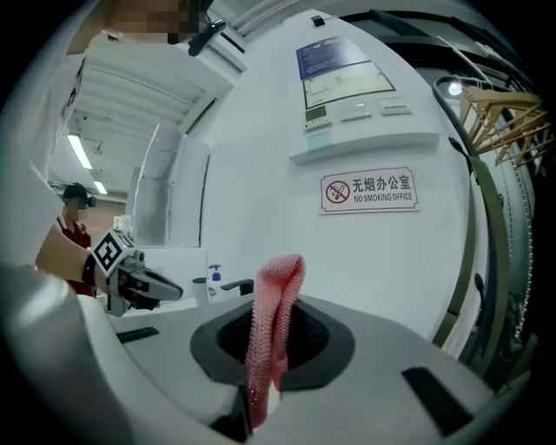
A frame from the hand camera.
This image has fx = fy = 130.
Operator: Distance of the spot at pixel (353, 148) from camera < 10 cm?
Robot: No.
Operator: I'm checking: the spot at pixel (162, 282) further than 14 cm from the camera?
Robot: Yes.
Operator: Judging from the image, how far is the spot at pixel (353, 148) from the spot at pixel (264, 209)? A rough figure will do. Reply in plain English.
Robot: approx 34 cm
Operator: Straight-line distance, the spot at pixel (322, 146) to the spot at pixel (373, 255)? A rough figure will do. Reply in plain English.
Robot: It's about 32 cm.
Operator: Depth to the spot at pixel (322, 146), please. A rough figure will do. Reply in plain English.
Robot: 32 cm or so.
